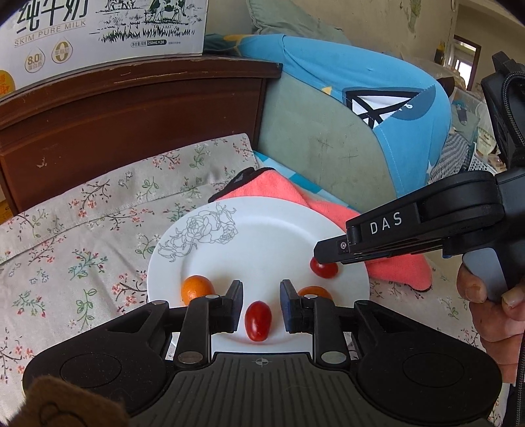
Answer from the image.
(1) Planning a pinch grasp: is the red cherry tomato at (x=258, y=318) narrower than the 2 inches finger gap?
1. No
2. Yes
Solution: 2. Yes
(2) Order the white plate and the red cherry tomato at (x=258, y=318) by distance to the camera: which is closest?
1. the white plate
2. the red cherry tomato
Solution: 2. the red cherry tomato
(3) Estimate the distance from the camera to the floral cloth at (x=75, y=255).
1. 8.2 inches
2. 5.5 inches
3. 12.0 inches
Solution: 1. 8.2 inches
